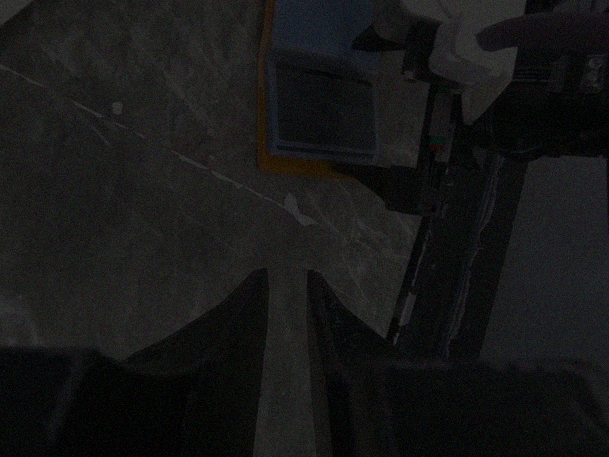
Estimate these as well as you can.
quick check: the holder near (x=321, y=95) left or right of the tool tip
right

